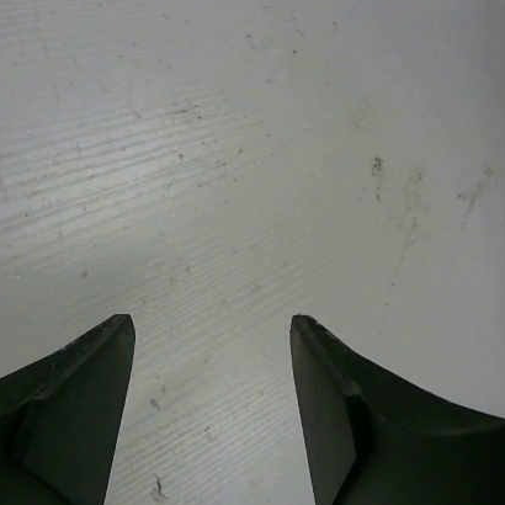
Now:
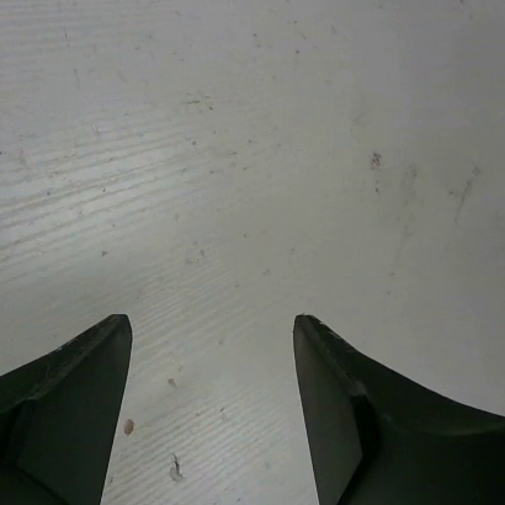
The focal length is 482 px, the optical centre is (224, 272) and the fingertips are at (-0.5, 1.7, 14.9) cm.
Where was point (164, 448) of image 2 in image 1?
[146, 469]
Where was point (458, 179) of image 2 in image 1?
[468, 181]
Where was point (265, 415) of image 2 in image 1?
[252, 433]
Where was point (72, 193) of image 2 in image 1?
[51, 214]
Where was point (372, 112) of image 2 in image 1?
[374, 114]
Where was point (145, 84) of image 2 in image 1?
[129, 95]
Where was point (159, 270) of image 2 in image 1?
[142, 289]
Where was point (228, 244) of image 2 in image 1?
[216, 260]
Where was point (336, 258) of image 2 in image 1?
[332, 269]
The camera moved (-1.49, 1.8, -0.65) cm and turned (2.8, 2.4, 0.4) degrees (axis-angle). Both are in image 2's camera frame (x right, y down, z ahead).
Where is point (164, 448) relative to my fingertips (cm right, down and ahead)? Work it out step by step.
In image 1: (146, 469)
Lens distortion: small
Without the rotation = (146, 469) rotated by (-2.8, -2.4, -0.4) degrees = (125, 499)
Parallax in y = 499 − 448 = 51 px
Pixels from centre = 499 − 272 = 227 px
Depth = (focal length × move down − pixels from centre × move ahead) / parallax = (482 × 1.8 − 227 × (-0.65)) / 51 = (867.6 − (-147.55)) / 51 = 1015.15 / 51 = 19.9 cm
Right of the camera = (x − centre x) × depth / focal length = (164 − 224) × 19.9 / 482 = -2.5 cm
Down from the camera = (y − centre y) × depth / focal length = (448 − 272) × 19.9 / 482 = 7.3 cm
Offset = (right, down, depth) − fingertips = (-2.5, 7.3, 19.9) − (-0.5, 1.7, 14.9) = (-2.0, 5.6, 5.0) cm
Between the fingers? no
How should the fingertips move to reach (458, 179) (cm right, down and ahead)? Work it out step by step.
In image 1: (468, 181)
Lens distortion: small
Without the rotation = (468, 181) rotated by (-2.8, -2.4, -0.4) degrees = (441, 205)
Parallax in y = 205 − 179 = 26 px
Pixels from centre = 205 − 272 = -67 px
Depth = (focal length × move down − pixels from centre × move ahead) / parallax = (482 × 1.8 − (-67) × (-0.65)) / 26 = (867.6 − 43.55) / 26 = 824.05 / 26 = 31.7 cm
Right of the camera = (x − centre x) × depth / focal length = (458 − 224) × 31.7 / 482 = 15.4 cm
Down from the camera = (y − centre y) × depth / focal length = (179 − 272) × 31.7 / 482 = -6.1 cm
Offset = (right, down, depth) − fingertips = (15.4, -6.1, 31.7) − (-0.5, 1.7, 14.9) = (15.9, -7.8, 16.8) cm
Between the fingers? no
